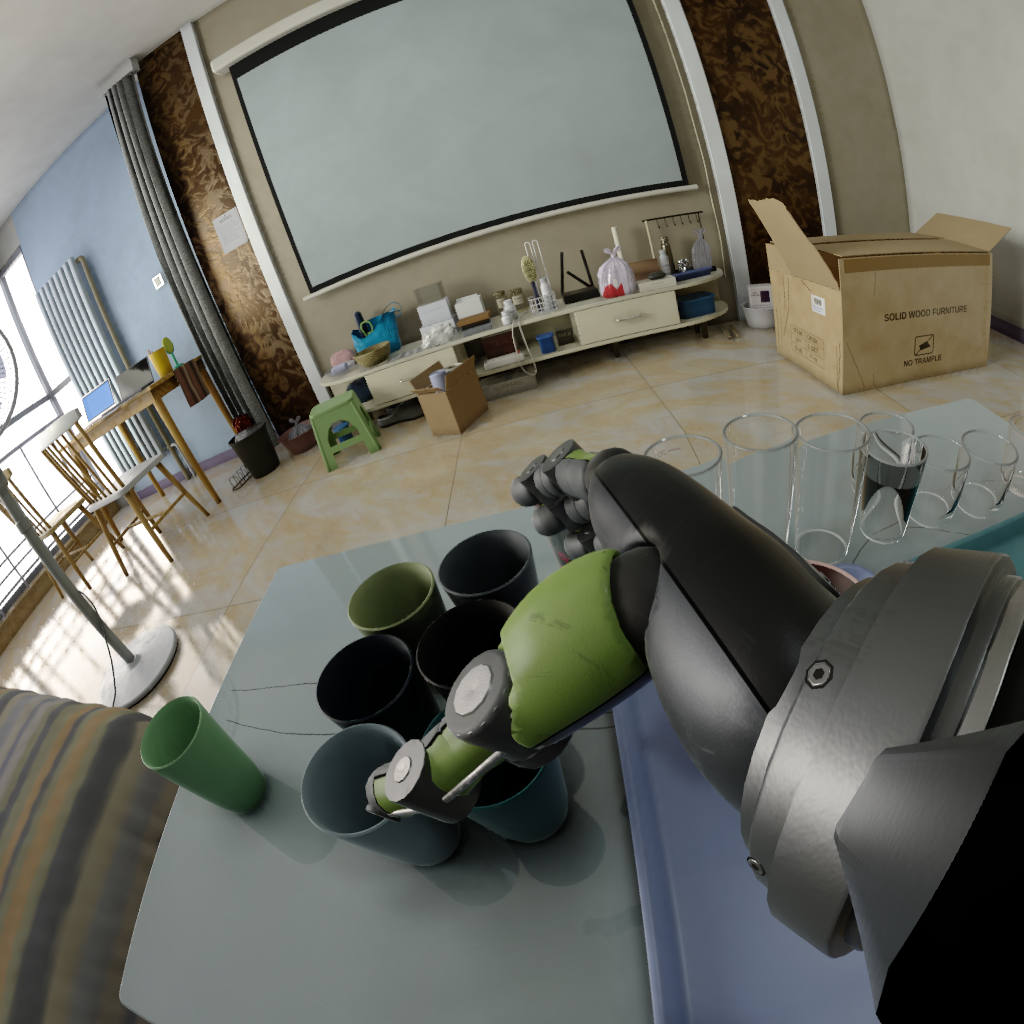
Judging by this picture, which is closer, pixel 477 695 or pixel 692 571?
pixel 692 571

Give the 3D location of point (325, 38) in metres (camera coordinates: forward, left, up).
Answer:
(1.386, 0.892, 2.265)

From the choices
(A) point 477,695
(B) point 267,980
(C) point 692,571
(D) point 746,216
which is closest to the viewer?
(C) point 692,571

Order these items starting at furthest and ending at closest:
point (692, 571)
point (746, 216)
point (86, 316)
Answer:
point (86, 316) → point (746, 216) → point (692, 571)

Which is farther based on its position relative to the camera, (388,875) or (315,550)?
(315,550)

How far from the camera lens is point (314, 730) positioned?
1.239ft

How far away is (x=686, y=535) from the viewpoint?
8.5cm

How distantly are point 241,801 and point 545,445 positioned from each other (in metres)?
1.505

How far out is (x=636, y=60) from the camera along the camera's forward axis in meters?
1.502

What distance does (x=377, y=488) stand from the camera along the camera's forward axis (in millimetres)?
1809

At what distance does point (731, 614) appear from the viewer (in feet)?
0.216

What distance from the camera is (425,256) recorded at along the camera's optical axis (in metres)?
2.140

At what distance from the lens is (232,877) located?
0.261m

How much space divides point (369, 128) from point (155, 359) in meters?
1.617

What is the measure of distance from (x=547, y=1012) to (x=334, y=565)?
536mm

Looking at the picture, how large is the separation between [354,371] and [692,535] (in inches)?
94.08

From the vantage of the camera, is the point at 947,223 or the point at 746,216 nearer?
the point at 947,223

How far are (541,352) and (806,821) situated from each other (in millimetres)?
2260

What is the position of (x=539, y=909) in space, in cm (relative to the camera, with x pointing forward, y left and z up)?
(21.8, -1.6, -23.6)

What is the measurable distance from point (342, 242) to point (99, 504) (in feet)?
5.720

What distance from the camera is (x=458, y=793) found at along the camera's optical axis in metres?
0.101

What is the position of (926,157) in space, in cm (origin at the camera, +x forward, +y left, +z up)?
(142.3, -228.4, 195.4)

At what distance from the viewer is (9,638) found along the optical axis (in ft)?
6.132
